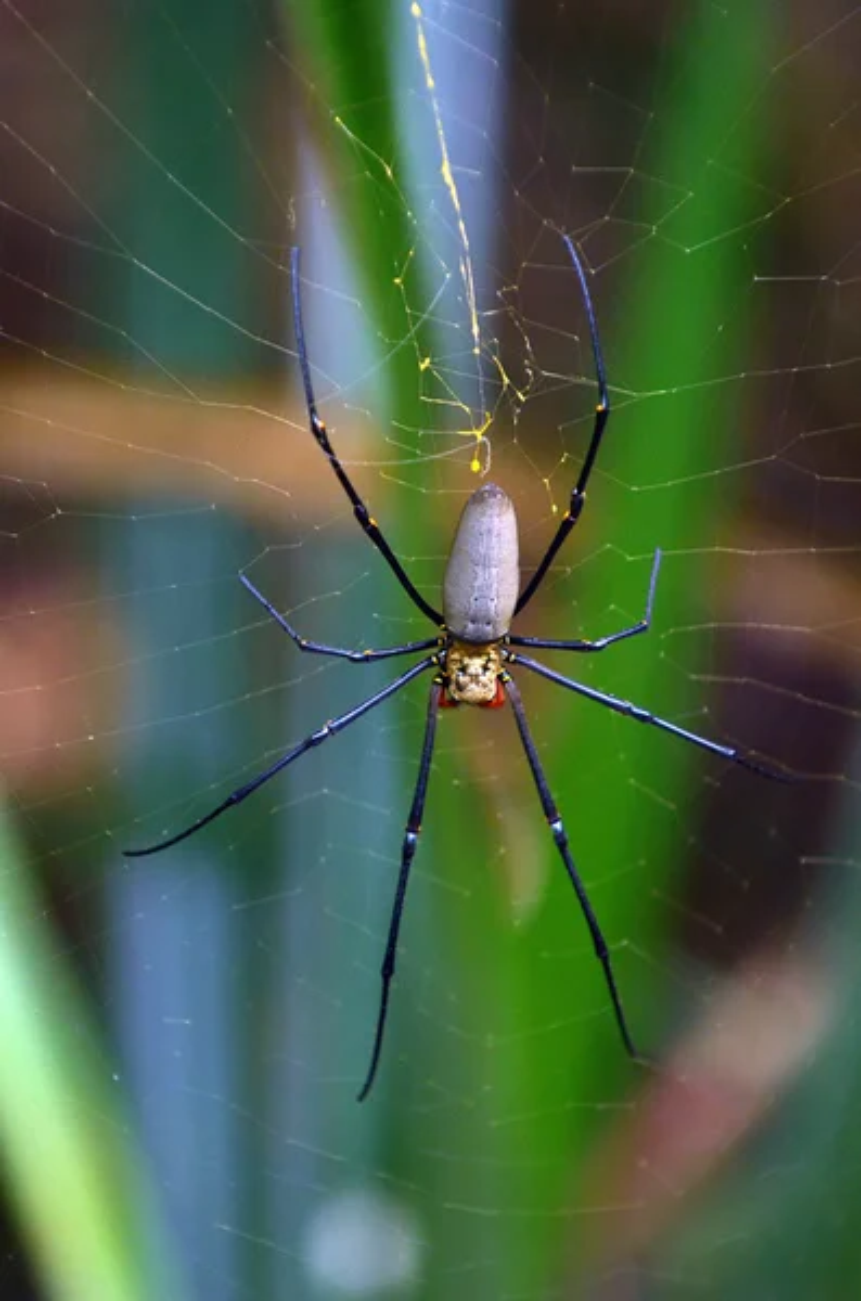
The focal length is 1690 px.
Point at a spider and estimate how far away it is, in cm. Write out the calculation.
Pixel: (471, 655)
Opposite edges: (361, 1098), (562, 233)
Span in pixels = √((562 − 361)² + (1098 − 233)²) = 888 px
True span ≈ 14.5 cm
Depth = focal length × true span ÷ span in pixels = 1690 × 14.5 ÷ 888 = 27.6 cm
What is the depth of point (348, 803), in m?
0.315
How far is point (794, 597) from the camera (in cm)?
32.3
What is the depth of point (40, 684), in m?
0.293
